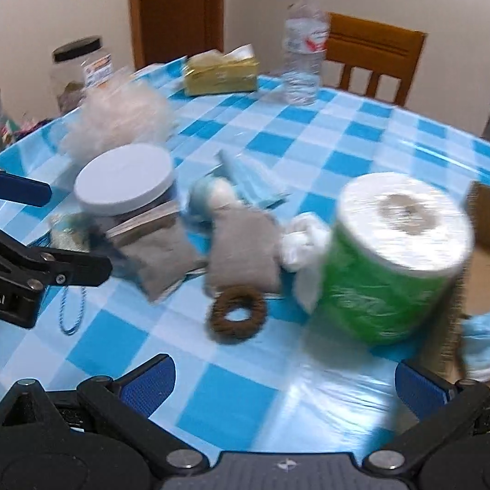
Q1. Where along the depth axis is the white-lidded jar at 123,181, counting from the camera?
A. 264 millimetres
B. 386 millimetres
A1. A

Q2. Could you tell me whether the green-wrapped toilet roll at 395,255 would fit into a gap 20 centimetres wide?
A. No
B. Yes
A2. B

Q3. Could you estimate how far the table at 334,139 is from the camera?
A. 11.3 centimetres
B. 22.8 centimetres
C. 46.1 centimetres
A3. C

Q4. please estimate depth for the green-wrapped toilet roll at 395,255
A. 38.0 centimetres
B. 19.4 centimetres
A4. B

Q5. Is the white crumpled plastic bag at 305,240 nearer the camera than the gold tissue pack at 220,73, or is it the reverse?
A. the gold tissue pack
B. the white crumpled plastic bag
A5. B

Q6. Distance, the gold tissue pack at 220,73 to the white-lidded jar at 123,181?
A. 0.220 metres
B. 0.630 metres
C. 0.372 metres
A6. C

